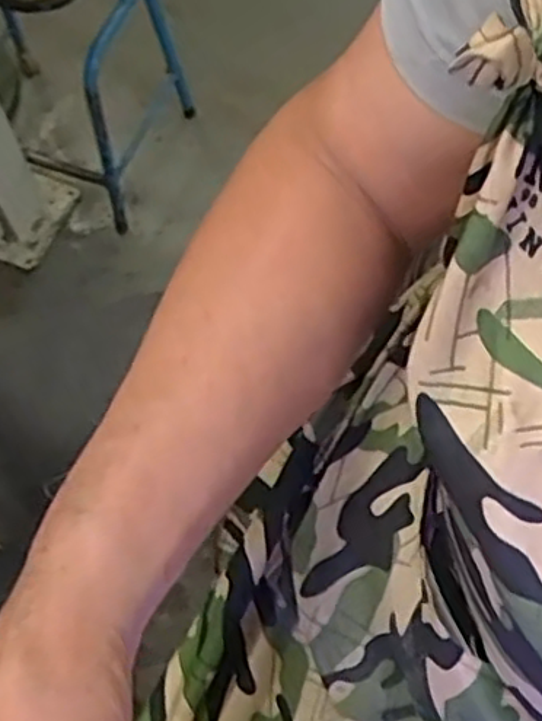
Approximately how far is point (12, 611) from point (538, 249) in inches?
8.19

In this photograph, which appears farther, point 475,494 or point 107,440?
point 107,440

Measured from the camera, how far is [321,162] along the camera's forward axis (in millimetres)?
370

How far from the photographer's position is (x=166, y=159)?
1673mm

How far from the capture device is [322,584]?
0.483 metres

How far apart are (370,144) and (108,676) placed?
0.224 meters

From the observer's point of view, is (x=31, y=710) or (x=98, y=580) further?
(x=98, y=580)

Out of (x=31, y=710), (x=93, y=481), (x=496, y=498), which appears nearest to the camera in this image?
(x=31, y=710)

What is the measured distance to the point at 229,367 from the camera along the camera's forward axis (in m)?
0.337

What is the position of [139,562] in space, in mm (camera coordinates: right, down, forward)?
(-47, 72, 307)

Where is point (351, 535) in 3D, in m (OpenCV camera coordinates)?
(0.046, 0.099, 0.479)

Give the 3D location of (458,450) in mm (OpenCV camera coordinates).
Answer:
(64, 31, 287)

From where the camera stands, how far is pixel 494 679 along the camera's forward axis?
0.370 meters

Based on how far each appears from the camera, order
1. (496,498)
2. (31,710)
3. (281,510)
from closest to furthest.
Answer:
(31,710) → (496,498) → (281,510)

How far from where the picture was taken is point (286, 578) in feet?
1.676

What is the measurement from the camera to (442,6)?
11.23 inches

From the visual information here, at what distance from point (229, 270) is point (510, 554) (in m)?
0.159

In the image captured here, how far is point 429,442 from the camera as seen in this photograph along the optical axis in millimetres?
293

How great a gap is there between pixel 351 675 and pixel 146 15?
1.247 metres

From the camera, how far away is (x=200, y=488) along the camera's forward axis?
329 mm

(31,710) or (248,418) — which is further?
(248,418)

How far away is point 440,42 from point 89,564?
217mm

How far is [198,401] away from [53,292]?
1353 mm
